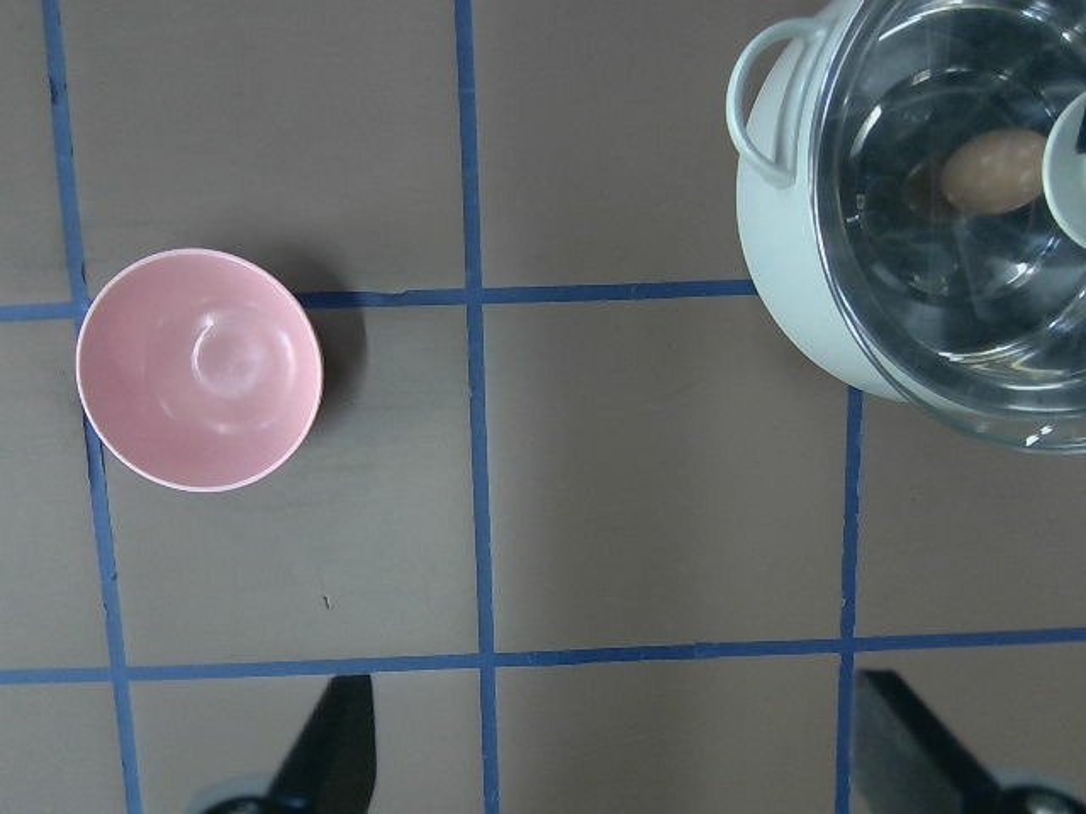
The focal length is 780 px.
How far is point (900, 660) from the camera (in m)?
0.52
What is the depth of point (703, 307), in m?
0.49
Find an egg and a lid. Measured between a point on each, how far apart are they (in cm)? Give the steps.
Egg: pixel (990, 177), depth ≈ 41.3 cm
Lid: pixel (956, 270), depth ≈ 45.1 cm
Difference in the image plane ≈ 4.3 cm
Depth difference = 45.1 − 41.3 = 3.8 cm
Straight-line distance = √(difference in the image plane² + depth difference²) = √(4.3² + 3.8²) = 5.7 cm
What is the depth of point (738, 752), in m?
0.53
